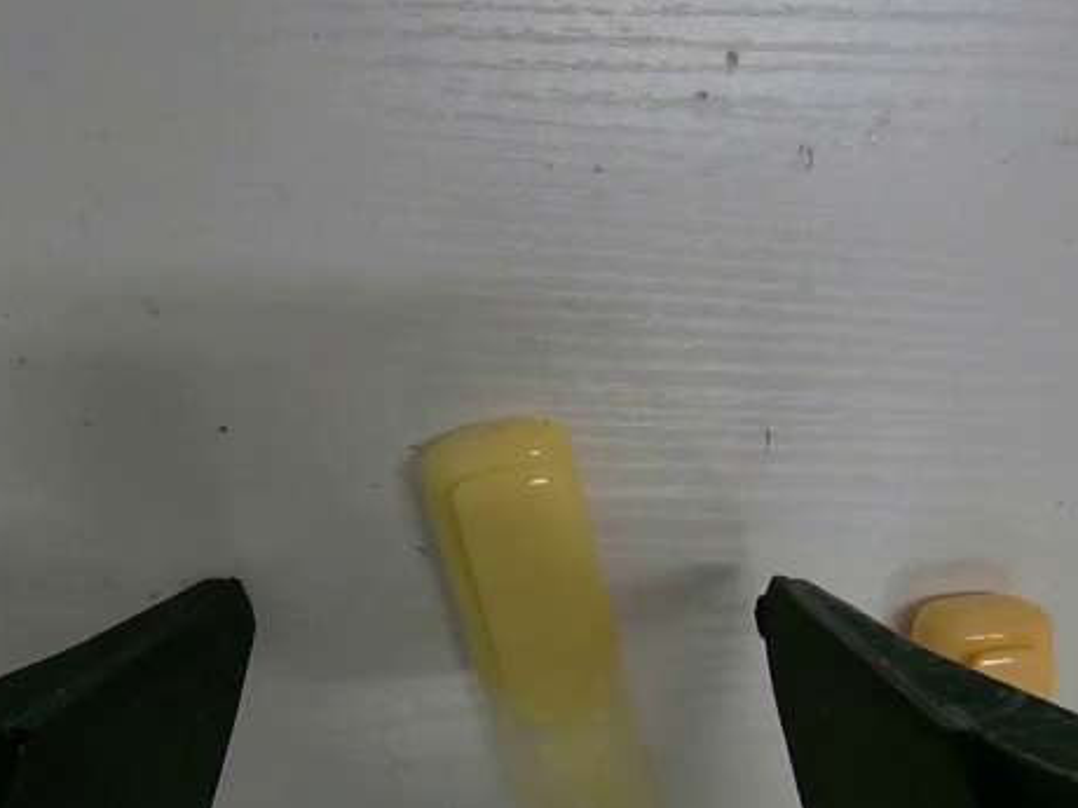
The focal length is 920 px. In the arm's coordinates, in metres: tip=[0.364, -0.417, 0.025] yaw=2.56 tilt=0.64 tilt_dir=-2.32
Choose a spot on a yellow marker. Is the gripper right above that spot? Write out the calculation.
Yellow marker: at (505, 500)
Where the gripper would land: (505, 595)
Gap right in the picture ≈ 0.000 m
Gap up in the picture ≈ 0.019 m
Picture right, in the arm's axes = (cos(yaw), sin(yaw)) = (cos(2.56), sin(2.56)) = (-0.836, 0.549)
Picture up, in the arm's axes = (-sin(yaw), cos(yaw)) = (-0.549, -0.836)
Move = gap right × picture right + gap up × picture up = 0.000 × (-0.836, 0.549) + 0.019 × (-0.549, -0.836) = (-0.010, -0.016) m
Goal = tip + move = (0.364, -0.417) + (-0.010, -0.016) = (0.354, -0.433) m
Length of the move = √((-0.010)² + (-0.016)²) = 0.019 m
Lined up (within 0.02 m)? 0.019 < 0.02, so yes
